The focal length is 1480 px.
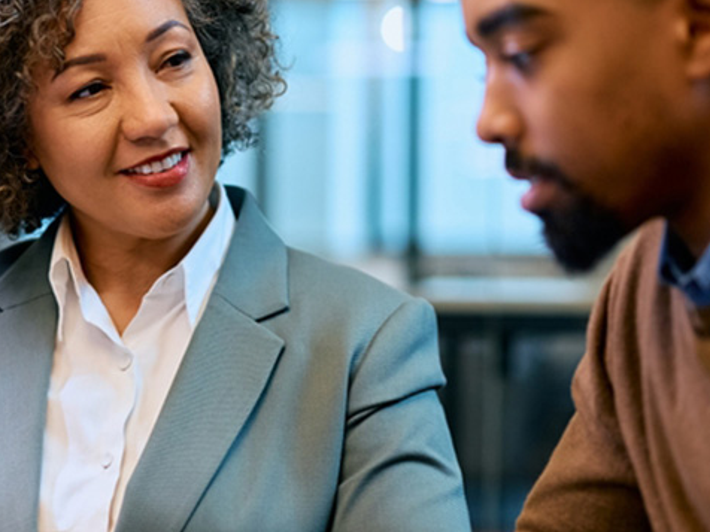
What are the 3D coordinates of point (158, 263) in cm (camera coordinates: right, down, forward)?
(-22, 0, 165)

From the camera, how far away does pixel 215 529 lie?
143cm

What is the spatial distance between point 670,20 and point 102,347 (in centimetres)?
80

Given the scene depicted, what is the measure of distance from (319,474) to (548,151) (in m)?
0.57

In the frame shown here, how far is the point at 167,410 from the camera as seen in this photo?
1.49 m

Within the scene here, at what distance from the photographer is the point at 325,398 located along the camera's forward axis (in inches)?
59.5

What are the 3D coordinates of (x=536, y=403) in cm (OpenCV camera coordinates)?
(49, 37, 408)

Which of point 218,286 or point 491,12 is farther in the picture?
point 218,286

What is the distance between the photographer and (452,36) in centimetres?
409

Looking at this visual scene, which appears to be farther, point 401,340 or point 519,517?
point 401,340

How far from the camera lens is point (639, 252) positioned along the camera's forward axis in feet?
4.03

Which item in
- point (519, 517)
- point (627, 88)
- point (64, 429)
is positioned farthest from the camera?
point (64, 429)

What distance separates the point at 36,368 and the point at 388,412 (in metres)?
0.37

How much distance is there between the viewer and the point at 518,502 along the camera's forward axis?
159 inches

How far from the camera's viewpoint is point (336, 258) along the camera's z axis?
13.8ft

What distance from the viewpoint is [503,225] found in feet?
13.3

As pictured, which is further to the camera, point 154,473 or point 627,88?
point 154,473

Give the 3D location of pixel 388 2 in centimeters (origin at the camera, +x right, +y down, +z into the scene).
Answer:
(9, -72, 410)

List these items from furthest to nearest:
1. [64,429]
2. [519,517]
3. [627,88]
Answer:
1. [64,429]
2. [519,517]
3. [627,88]

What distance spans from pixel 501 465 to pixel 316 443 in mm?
2651

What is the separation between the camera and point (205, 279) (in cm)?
162

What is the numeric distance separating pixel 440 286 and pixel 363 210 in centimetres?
31

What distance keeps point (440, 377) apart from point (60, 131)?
1.60ft
